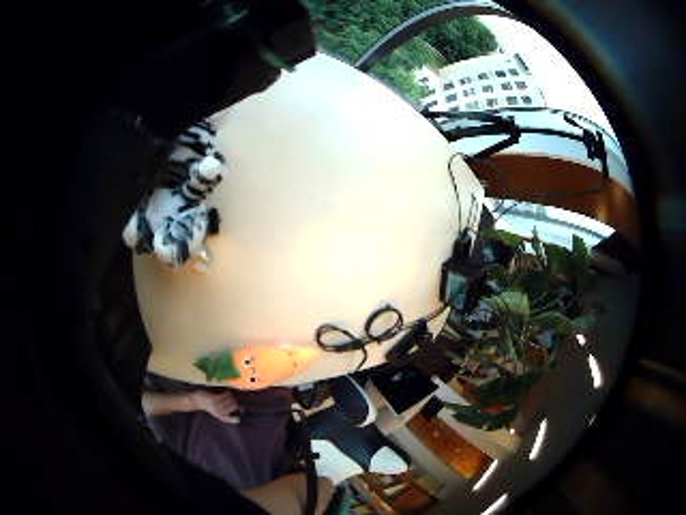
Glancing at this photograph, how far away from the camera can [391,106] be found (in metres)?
0.212

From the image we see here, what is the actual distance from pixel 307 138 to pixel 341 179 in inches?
2.80

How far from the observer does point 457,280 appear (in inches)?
13.68

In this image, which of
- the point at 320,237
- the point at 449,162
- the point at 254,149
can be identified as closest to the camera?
the point at 254,149

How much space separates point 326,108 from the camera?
175mm

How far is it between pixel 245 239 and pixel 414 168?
0.970 ft

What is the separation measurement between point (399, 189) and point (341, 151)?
118mm

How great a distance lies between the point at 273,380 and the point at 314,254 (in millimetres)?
198

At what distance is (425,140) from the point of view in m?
0.261

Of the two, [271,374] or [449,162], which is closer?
[271,374]

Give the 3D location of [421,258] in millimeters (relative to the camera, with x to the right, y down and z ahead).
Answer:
(159, 22, 334)

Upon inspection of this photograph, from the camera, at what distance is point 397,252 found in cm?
29.4

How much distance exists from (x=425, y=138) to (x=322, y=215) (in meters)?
0.258

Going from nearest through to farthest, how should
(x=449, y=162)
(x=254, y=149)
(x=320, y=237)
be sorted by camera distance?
(x=254, y=149), (x=320, y=237), (x=449, y=162)

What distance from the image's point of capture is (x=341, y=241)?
23.7 centimetres

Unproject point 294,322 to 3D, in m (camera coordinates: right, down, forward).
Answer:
(-0.084, 0.118, 0.235)

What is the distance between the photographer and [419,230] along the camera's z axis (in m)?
0.308

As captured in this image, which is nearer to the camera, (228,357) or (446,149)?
(228,357)

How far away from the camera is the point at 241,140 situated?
14.4cm

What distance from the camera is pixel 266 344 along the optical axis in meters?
0.219

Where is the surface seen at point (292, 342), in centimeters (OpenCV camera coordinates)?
(-9.4, 15.9, 24.1)

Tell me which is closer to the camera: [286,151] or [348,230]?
[286,151]

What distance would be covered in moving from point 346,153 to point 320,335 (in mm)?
290
